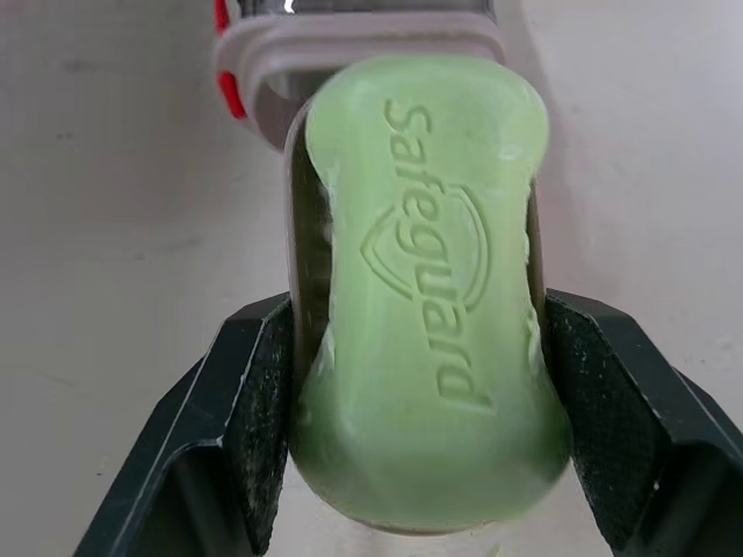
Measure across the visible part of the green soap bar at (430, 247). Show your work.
True span ≈ 8.2 cm
Edge pixels: (430, 57), (430, 532)
Apparent span = 532 − 57 = 475 px
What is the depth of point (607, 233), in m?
0.141
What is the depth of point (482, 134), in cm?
8.1
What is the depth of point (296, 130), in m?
0.092
